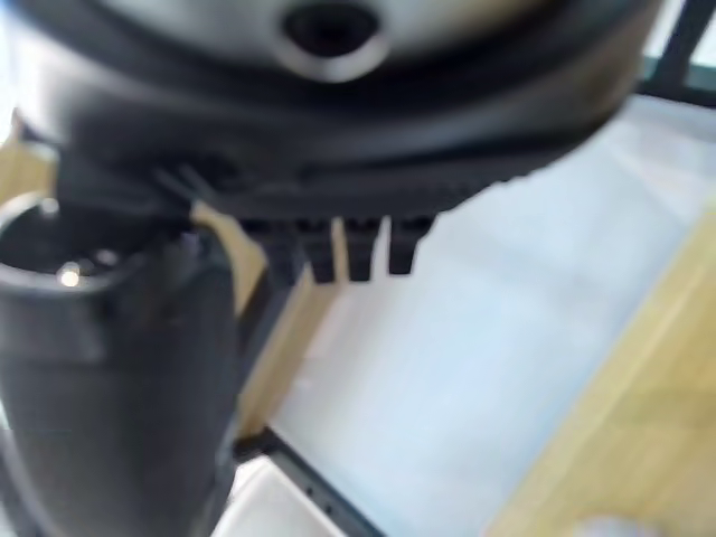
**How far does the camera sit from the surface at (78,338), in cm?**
approximately 6.4 cm

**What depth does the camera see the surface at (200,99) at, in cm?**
approximately 4.7 cm

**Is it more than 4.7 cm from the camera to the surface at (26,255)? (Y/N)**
Y

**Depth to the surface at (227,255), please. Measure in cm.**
approximately 8.9 cm

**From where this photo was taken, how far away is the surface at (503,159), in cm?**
approximately 5.4 cm

